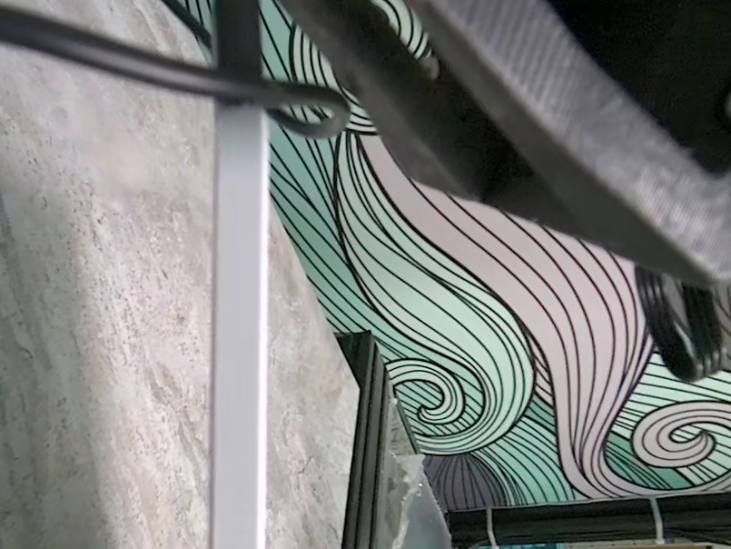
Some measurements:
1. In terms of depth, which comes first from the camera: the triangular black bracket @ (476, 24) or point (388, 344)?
The triangular black bracket @ (476, 24).
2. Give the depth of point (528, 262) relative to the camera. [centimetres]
Approx. 55.1 centimeters.
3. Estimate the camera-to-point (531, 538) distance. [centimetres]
Approx. 73.3 centimeters.
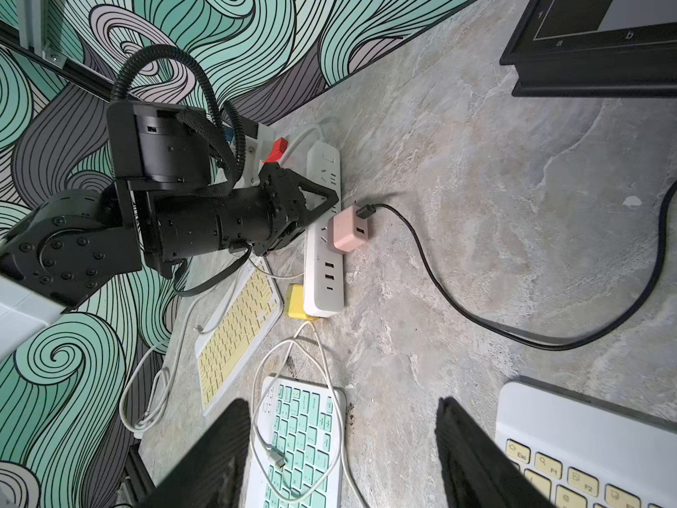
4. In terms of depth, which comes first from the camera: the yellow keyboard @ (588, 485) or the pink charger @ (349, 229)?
The yellow keyboard.
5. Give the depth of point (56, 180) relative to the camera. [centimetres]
Approx. 59.9 centimeters.
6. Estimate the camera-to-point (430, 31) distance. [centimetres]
Approx. 35.6 centimeters.
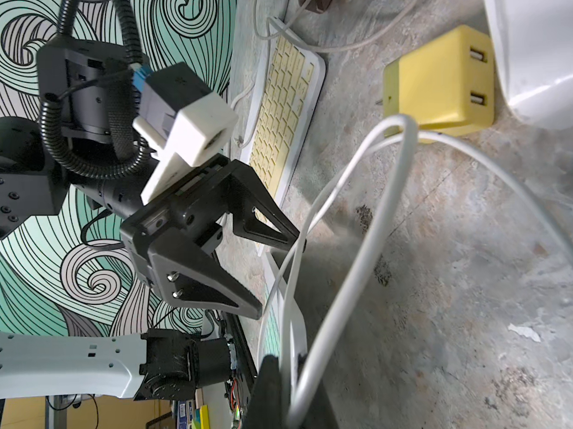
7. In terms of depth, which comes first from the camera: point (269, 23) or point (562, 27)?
Point (562, 27).
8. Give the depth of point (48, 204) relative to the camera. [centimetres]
Approx. 23.4 centimeters.
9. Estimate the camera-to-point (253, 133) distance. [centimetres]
Approx. 40.3 centimeters.
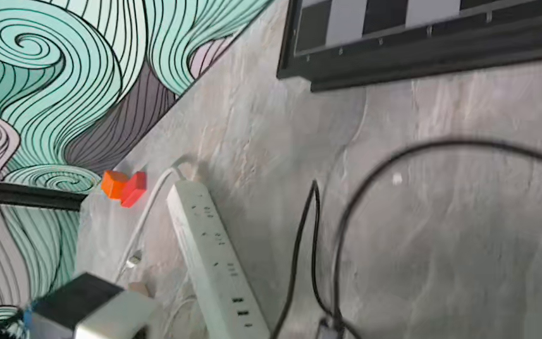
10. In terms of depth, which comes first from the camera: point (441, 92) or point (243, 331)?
Point (441, 92).
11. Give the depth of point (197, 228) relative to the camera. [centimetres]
Approx. 46.5 centimeters.
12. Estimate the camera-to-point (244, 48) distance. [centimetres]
Approx. 52.3 centimeters.
